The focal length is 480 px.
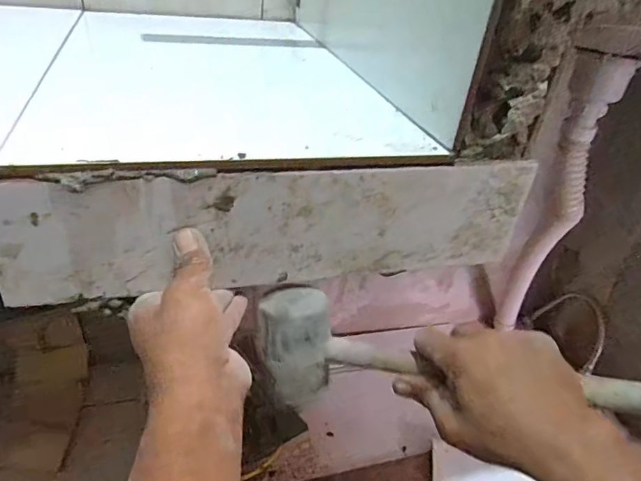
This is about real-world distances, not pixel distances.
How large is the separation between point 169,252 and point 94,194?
64 mm

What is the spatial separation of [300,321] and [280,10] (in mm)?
556

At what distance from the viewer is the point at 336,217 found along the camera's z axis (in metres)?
0.366

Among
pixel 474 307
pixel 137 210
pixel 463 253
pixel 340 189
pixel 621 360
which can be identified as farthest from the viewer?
pixel 474 307

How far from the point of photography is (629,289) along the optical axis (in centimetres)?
107.7

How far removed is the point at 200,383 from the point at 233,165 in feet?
0.462

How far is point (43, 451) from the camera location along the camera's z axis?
2.781ft

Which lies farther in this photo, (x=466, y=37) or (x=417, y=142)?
(x=417, y=142)

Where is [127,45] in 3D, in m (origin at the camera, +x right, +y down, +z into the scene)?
(-0.220, -0.223, 0.546)

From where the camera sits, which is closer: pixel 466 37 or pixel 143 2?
pixel 466 37

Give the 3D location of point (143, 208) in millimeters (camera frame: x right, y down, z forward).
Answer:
(-117, -21, 316)

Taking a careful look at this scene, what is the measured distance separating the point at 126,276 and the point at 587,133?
2.417ft

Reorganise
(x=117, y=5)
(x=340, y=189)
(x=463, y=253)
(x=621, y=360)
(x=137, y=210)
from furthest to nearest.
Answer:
(x=621, y=360), (x=117, y=5), (x=463, y=253), (x=340, y=189), (x=137, y=210)

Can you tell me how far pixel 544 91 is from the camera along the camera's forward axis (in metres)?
0.370

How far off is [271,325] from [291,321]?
1.6cm

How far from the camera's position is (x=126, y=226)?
1.051ft

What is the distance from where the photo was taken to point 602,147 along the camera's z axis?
3.366 ft

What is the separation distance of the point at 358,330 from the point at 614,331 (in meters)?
0.557

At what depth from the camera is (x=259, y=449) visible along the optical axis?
677 mm

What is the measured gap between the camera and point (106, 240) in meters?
0.322

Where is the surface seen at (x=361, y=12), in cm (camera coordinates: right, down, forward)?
(4.2, -23.7, 50.2)

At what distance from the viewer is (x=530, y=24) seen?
0.341 m
